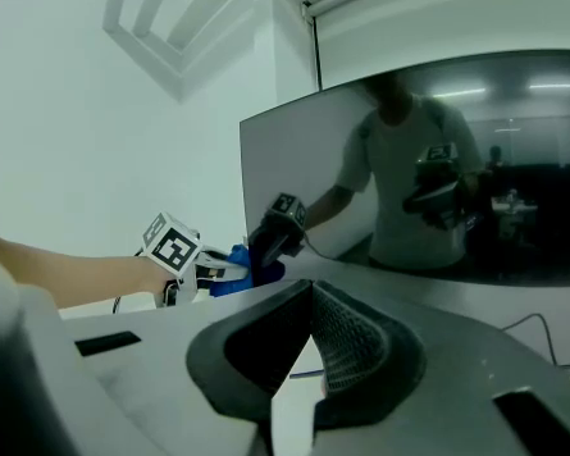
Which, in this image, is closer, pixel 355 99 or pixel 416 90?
pixel 416 90

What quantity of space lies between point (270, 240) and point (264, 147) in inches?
6.42

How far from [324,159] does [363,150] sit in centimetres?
5.5

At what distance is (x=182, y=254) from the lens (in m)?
0.297

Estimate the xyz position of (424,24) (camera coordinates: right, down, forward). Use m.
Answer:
(0.395, -0.572, 0.275)

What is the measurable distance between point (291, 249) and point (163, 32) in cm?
145.6

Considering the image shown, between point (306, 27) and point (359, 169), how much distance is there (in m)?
0.750

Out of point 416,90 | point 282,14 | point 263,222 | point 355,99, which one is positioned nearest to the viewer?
point 416,90

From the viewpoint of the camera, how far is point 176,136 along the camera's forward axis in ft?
3.278

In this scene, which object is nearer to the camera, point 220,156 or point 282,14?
point 282,14

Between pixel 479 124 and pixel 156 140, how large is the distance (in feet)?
4.193

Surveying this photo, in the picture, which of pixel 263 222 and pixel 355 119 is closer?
pixel 355 119

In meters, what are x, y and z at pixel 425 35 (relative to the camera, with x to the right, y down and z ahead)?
(0.395, -0.536, 0.289)

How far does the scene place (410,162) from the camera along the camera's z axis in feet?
0.534

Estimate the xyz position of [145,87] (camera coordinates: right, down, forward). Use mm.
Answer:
(-832, -738, 812)

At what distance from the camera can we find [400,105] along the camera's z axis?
0.151 meters

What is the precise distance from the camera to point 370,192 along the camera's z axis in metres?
0.204

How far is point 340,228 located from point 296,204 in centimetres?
7.8

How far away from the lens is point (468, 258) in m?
0.149

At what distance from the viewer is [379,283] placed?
22.8 centimetres

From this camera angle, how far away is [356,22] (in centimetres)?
40.1

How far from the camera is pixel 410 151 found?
160 millimetres

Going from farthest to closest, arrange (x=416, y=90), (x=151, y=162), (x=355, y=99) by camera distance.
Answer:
(x=151, y=162), (x=355, y=99), (x=416, y=90)
